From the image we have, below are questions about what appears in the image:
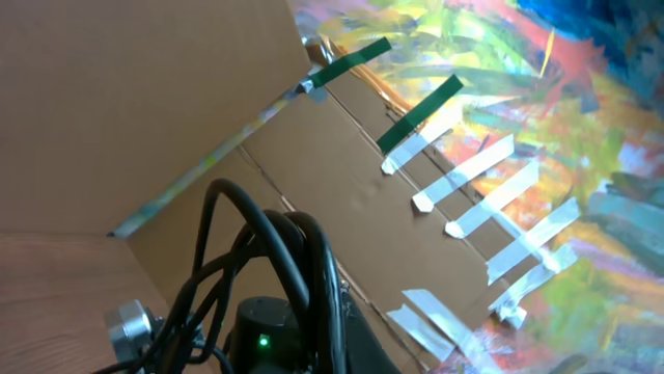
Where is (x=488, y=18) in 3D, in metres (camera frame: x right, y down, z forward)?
(0.486, -0.531, 1.049)

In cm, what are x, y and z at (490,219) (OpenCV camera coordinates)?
(42.1, 8.6, 90.0)

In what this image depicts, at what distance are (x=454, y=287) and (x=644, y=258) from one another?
0.486m

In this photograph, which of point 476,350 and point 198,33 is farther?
point 476,350

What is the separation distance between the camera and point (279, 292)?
0.911 metres

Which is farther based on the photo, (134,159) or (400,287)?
(400,287)

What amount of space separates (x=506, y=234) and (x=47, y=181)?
105.4 cm

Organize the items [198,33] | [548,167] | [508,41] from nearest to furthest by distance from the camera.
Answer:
[198,33], [548,167], [508,41]

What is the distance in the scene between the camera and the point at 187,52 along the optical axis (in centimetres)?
65.0

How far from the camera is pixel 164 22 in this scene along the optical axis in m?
0.568

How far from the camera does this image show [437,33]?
1051mm

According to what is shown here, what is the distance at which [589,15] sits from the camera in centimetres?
101.0

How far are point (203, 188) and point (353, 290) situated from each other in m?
0.525

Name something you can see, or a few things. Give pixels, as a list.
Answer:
- cables (301,259)
- green light (263,341)

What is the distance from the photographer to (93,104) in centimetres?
59.8

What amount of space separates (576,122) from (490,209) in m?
0.360

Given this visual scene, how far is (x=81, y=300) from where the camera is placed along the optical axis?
0.697 meters

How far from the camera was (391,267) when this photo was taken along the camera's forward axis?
89.2cm
